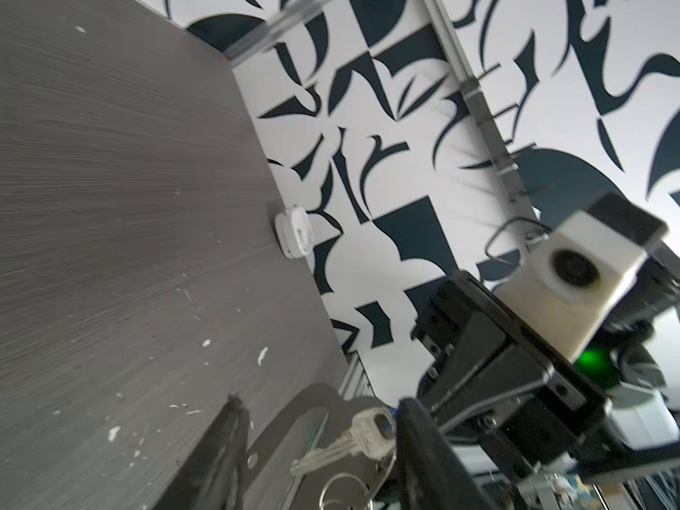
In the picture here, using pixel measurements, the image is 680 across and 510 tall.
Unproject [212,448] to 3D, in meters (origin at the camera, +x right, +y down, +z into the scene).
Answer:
(-0.027, 0.037, 0.075)

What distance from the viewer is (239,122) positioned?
703 millimetres

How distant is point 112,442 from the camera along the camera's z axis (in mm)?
288

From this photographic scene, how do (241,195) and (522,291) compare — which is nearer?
(522,291)

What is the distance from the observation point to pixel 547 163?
697mm

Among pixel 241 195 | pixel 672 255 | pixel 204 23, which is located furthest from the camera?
pixel 204 23

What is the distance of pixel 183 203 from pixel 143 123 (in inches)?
4.43

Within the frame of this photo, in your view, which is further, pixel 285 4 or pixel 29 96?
pixel 285 4

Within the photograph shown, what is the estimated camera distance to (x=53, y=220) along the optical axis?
0.291m

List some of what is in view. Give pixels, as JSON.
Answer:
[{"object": "blue-tagged key", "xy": [374, 422]}]

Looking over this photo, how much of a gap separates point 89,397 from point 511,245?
72.7 centimetres

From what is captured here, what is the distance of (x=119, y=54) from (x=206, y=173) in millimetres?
187

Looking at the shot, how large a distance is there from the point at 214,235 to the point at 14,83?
0.268 meters

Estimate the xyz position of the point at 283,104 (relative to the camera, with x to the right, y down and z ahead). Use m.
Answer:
(-0.139, -0.343, 0.805)

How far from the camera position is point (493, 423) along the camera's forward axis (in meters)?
0.210

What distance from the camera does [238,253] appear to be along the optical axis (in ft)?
1.778

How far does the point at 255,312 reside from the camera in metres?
0.534

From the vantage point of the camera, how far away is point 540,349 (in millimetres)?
212
